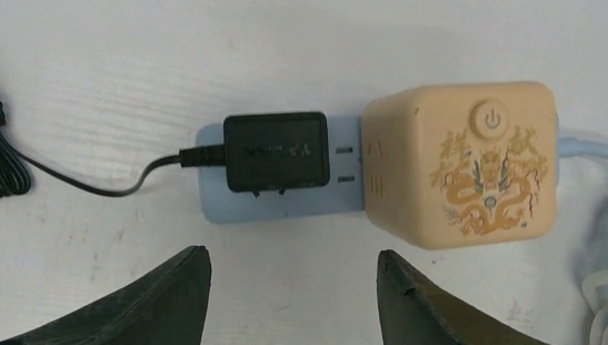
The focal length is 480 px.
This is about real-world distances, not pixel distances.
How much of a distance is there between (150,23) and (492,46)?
173 mm

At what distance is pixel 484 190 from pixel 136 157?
0.513 feet

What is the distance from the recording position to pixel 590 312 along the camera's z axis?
10.74 inches

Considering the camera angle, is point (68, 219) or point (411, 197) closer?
point (411, 197)

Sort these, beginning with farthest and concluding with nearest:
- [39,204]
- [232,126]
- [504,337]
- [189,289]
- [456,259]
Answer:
[456,259], [39,204], [232,126], [189,289], [504,337]

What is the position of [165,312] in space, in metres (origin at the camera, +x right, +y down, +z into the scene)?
(-0.031, 0.031, 0.105)

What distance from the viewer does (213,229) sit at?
0.24 metres

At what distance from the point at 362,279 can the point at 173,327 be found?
0.15 meters

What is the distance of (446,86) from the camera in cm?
16.5

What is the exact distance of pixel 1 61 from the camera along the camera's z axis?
219mm

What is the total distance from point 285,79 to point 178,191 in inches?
2.97

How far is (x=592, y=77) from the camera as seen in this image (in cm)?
26.6

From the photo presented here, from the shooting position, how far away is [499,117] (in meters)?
0.16

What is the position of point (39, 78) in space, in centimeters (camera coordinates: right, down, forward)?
(-12.1, -4.3, 22.2)

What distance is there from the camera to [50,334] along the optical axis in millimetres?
80

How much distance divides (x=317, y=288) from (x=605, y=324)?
0.17 metres

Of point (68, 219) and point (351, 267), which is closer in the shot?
point (68, 219)

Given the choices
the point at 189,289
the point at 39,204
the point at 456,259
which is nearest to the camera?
the point at 189,289

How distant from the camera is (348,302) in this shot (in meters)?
0.25

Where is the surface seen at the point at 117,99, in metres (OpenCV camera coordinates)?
(-0.087, -0.034, 0.227)

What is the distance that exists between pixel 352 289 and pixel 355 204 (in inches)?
2.14

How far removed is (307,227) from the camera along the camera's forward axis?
9.61 inches

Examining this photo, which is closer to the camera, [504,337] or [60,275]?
[504,337]
